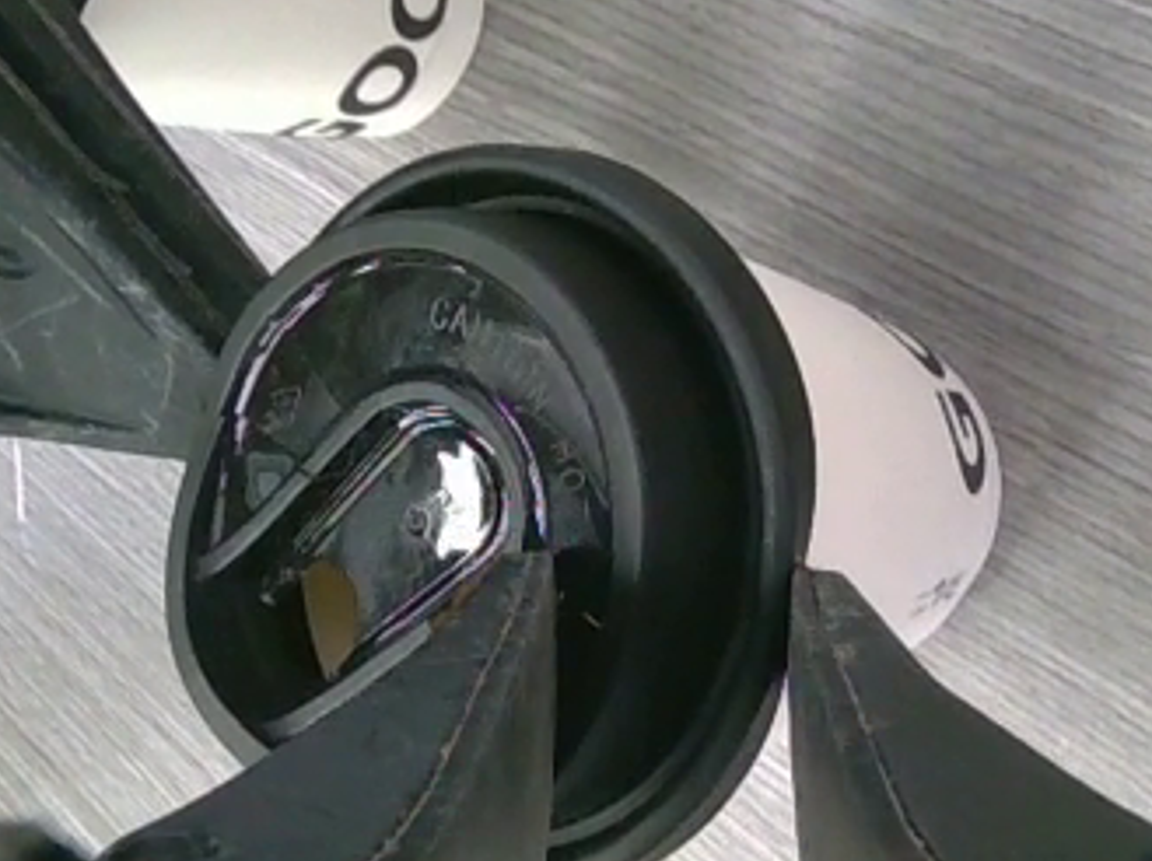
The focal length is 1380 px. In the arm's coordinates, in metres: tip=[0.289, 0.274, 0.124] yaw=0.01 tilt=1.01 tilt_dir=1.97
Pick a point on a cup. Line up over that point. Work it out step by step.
Cup: pixel (523, 355)
Where the gripper would land: (893, 576)
Gap right in the image ≈ -0.013 m
Gap up in the image ≈ 0.027 m
Image right, in the arm's axes = (cos(yaw), sin(yaw)) = (cos(0.01), sin(0.01)) = (1.000, 0.010)
Image up, in the arm's axes = (-sin(yaw), cos(yaw)) = (-0.010, 1.000)
Move = gap right * image right + gap up * image up = -0.013 * (1.000, 0.010) + 0.027 * (-0.010, 1.000) = (-0.013, 0.027) m
Target = tip + move = (0.289, 0.274) + (-0.013, 0.027) = (0.276, 0.301) m
Distance to move = sqrt((-0.013)^2 + 0.027^2) = 0.030 m
Lined up to begin with (within 0.02 m)? 0.030 >= 0.02, so no
